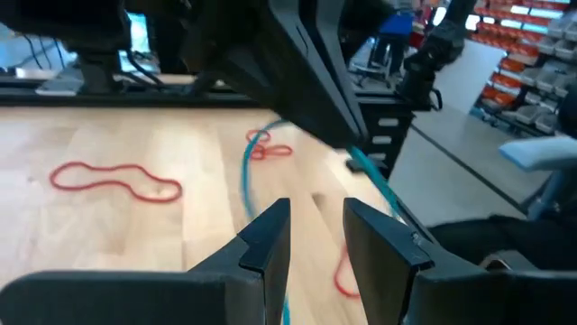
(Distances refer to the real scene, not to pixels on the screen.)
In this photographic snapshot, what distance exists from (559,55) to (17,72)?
11.153 ft

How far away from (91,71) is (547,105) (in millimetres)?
3416

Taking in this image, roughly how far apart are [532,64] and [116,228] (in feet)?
11.552

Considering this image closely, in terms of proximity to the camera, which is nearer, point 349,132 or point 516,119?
point 349,132

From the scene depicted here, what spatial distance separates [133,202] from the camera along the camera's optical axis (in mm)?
293

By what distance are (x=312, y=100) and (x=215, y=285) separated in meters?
0.092

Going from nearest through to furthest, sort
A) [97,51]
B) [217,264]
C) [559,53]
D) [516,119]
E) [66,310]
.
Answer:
1. [66,310]
2. [217,264]
3. [97,51]
4. [559,53]
5. [516,119]

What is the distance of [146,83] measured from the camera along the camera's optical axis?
49.7 cm

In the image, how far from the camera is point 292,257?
26.1cm

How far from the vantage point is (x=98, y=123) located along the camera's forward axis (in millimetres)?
417

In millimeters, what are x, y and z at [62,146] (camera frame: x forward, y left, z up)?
(359, 283, 23)

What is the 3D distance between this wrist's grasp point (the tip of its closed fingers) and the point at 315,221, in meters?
0.199

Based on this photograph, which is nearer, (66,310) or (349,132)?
(66,310)

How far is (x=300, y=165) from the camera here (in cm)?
39.1

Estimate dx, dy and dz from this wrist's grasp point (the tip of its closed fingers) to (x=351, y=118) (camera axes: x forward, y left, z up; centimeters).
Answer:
(0.4, -1.3, 3.7)

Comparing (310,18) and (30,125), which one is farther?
(30,125)

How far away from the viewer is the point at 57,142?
1.196ft

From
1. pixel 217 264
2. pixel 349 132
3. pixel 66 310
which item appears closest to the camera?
pixel 66 310

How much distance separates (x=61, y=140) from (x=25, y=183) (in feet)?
0.302

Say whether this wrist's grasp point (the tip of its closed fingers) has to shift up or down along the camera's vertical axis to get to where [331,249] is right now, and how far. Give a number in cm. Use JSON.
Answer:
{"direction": "down", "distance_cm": 6.0}

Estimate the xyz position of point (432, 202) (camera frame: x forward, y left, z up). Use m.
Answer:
(1.701, -0.827, -0.217)

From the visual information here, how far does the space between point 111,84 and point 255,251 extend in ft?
1.650

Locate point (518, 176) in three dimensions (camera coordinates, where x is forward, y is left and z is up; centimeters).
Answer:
(211.7, -166.9, -8.0)

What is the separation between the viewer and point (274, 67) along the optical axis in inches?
4.73

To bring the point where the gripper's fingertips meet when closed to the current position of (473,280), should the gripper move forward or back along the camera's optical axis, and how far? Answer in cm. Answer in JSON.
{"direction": "back", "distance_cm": 6.7}

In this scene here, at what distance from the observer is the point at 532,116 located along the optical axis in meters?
2.647

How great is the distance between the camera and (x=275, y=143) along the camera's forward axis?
43.3 centimetres
